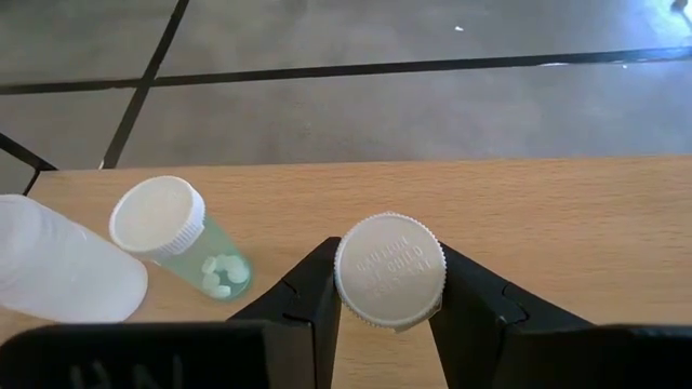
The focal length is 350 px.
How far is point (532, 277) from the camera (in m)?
0.148
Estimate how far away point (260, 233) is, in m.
0.167
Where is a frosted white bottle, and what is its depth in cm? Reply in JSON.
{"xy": [54, 275], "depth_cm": 11.7}
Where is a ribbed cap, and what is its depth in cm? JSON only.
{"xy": [346, 283], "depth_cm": 8.3}
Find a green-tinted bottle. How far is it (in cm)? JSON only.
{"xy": [177, 233], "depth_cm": 10.1}
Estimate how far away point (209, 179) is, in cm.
18.6
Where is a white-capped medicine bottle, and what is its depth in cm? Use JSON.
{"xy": [390, 269], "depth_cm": 8.4}
